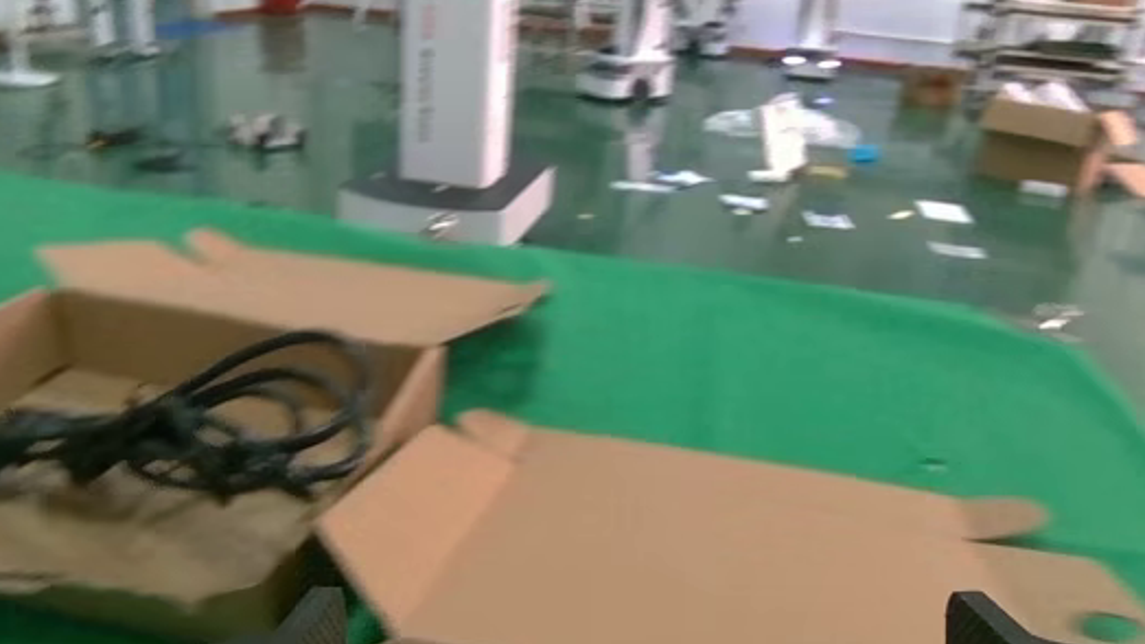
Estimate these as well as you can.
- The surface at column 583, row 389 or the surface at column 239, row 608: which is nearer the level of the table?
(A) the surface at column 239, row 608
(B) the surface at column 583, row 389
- B
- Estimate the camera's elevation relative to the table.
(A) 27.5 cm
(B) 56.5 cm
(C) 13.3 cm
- A
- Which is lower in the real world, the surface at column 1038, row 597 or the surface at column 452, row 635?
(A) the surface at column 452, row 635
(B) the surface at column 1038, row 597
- B
